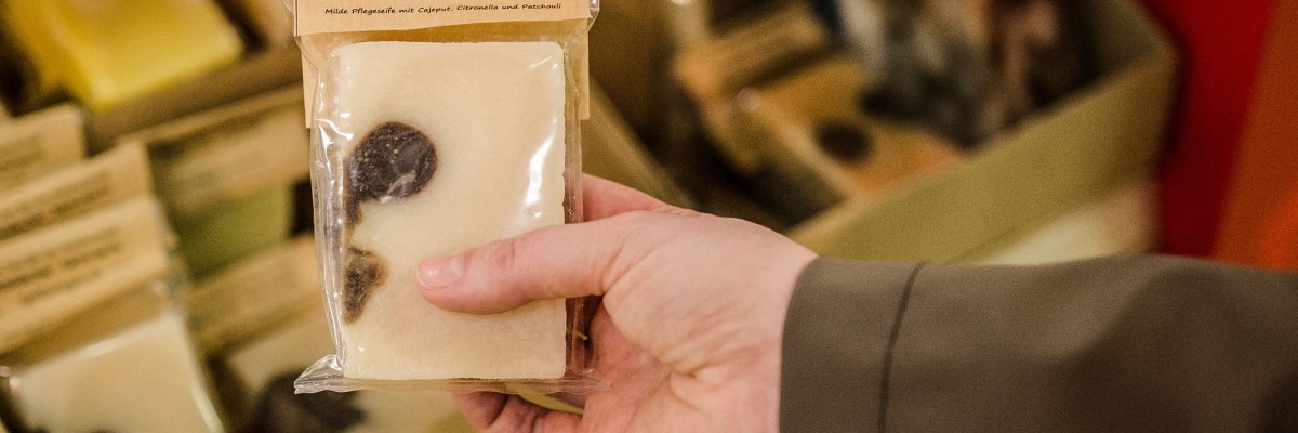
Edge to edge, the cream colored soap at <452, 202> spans 5.4 cm.
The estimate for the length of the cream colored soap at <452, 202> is 8.4 cm.
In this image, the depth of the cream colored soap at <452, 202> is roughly 27.4 cm.
